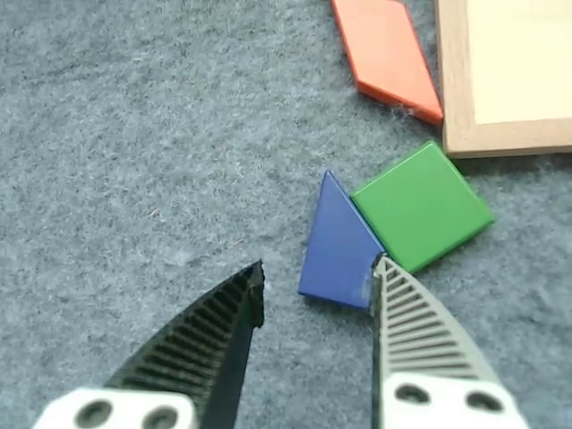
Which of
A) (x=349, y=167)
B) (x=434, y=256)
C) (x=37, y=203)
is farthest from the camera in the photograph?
(x=37, y=203)

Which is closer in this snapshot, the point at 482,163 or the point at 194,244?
the point at 482,163

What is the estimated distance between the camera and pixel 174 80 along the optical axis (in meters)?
0.182

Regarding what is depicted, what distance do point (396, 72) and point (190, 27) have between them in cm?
9.8

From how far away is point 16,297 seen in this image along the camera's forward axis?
0.183 metres

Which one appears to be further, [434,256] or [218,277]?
[218,277]

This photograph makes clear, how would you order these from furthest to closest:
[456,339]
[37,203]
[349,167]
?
[37,203] → [349,167] → [456,339]

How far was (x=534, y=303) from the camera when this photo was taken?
0.436ft

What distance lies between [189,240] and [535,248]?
0.418 feet

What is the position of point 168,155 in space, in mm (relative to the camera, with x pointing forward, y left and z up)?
(176, 51, 26)

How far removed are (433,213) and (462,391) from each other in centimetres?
7.3

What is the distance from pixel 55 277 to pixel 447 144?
0.171 meters

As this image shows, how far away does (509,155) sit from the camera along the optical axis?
143 mm

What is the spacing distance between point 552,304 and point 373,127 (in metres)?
0.086

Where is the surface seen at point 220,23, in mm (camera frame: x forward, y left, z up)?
(181, 29, 86)

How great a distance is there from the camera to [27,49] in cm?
20.6

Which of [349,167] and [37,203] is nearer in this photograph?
[349,167]

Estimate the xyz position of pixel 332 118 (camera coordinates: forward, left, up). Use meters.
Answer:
(0.161, -0.019, 0.038)

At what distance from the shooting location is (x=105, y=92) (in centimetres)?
19.0

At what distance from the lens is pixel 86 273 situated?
0.176 m

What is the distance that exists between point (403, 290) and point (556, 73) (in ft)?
0.325

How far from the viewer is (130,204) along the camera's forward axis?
6.96 inches

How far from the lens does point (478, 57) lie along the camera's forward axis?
0.147 metres
